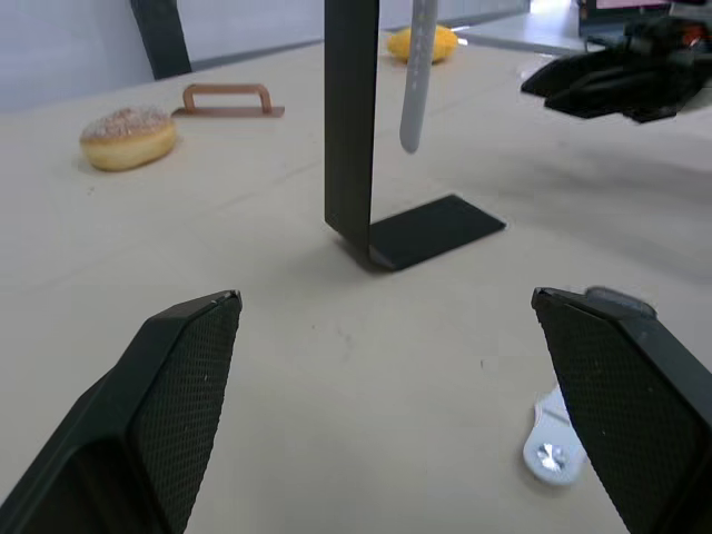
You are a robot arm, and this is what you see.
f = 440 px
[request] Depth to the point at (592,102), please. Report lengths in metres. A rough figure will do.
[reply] 0.32 metres
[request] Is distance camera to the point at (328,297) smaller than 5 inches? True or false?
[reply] False
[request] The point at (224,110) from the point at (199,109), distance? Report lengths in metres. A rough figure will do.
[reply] 0.03 metres
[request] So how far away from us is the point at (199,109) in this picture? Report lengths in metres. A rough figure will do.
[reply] 0.50 metres
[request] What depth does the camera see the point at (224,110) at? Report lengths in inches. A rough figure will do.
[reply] 20 inches
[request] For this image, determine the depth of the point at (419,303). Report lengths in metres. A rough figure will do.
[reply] 0.24 metres
